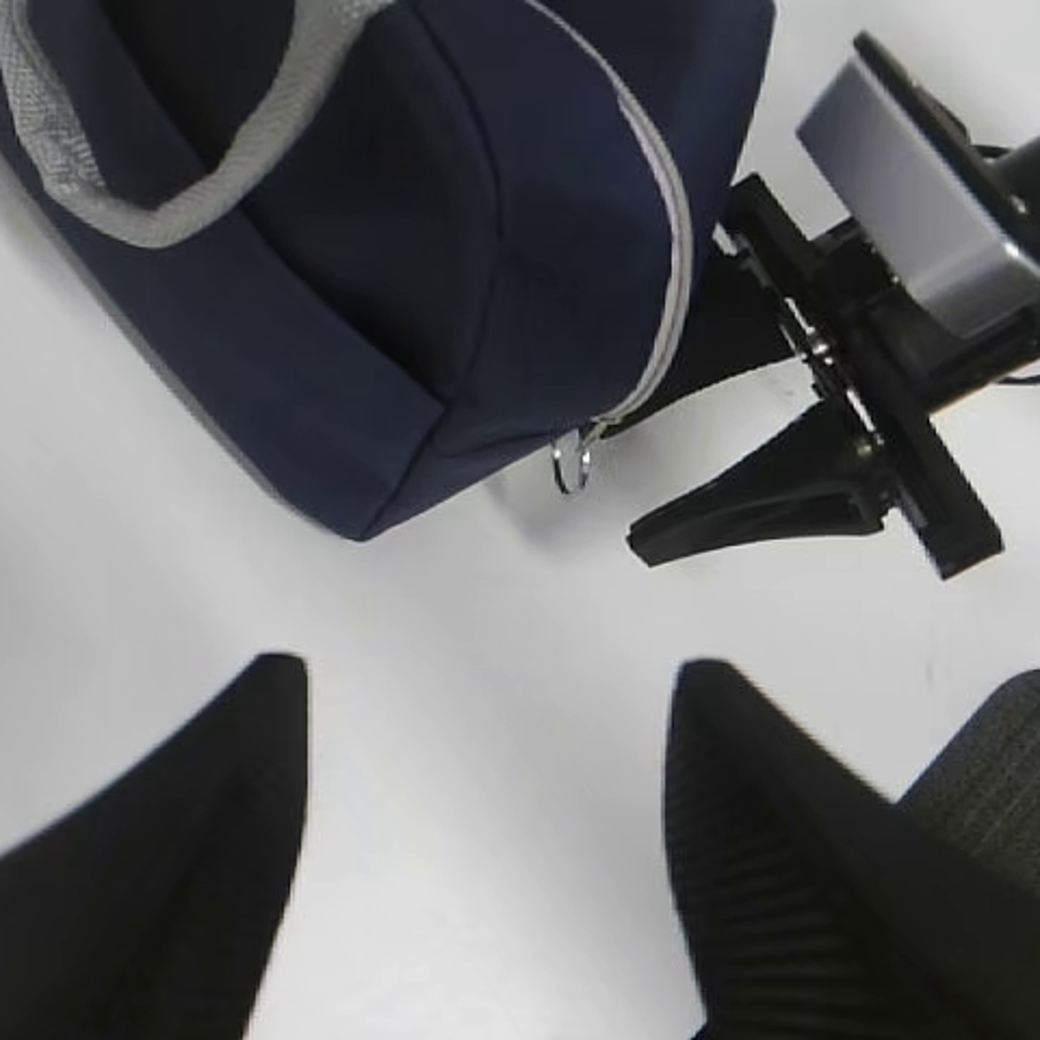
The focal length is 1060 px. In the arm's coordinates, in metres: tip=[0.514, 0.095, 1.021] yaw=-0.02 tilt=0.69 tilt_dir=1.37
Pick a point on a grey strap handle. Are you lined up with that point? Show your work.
Grey strap handle: pixel (302, 70)
Where the gripper would land if lowered vertically: (368, 819)
Gap right in the image ≈ -0.032 m
Gap up in the image ≈ 0.147 m
Image right, in the arm's axes = (cos(yaw), sin(yaw)) = (cos(-0.02), sin(-0.02)) = (1.000, -0.020)
Image up, in the arm's axes = (-sin(yaw), cos(yaw)) = (0.020, 1.000)
Move = gap right × image right + gap up × image up = -0.032 × (1.000, -0.020) + 0.147 × (0.020, 1.000) = (-0.029, 0.148) m
New position = tip + move = (0.514, 0.095) + (-0.029, 0.148) = (0.485, 0.243) m
Length of the move = √((-0.029)² + 0.148²) = 0.151 m
Lined up (within 0.02 m)? 0.151 ≥ 0.02, so no
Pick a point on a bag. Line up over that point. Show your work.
Bag: pixel (399, 232)
Where the gripper would land if lowered vertically: (368, 819)
Gap right in the image ≈ -0.009 m, ignoring height (the point only appears right of the landing spot because of the viewpoint)
Gap up in the image ≈ 0.129 m
Image right, in the arm's axes = (cos(yaw), sin(yaw)) = (cos(-0.02), sin(-0.02)) = (1.000, -0.020)
Image up, in the arm's axes = (-sin(yaw), cos(yaw)) = (0.020, 1.000)
Move = gap right × image right + gap up × image up = -0.009 × (1.000, -0.020) + 0.129 × (0.020, 1.000) = (-0.006, 0.129) m
New position = tip + move = (0.514, 0.095) + (-0.006, 0.129) = (0.508, 0.224) m
Length of the move = √((-0.006)² + 0.129²) = 0.129 m
Lined up before the move (within 0.02 m)? 0.129 ≥ 0.02, so no
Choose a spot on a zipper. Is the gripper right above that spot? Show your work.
Zipper: pixel (655, 146)
Where the gripper would land if lowered vertically: (368, 819)
Gap right in the image ≈ 0.044 m
Gap up in the image ≈ 0.138 m
Image right, in the arm's axes = (cos(yaw), sin(yaw)) = (cos(-0.02), sin(-0.02)) = (1.000, -0.020)
Image up, in the arm's axes = (-sin(yaw), cos(yaw)) = (0.020, 1.000)
Move = gap right × image right + gap up × image up = 0.044 × (1.000, -0.020) + 0.138 × (0.020, 1.000) = (0.047, 0.137) m
New position = tip + move = (0.514, 0.095) + (0.047, 0.137) = (0.561, 0.232) m
Length of the move = √(0.047² + 0.137²) = 0.145 m
Lined up (within 0.02 m)? 0.145 ≥ 0.02, so no
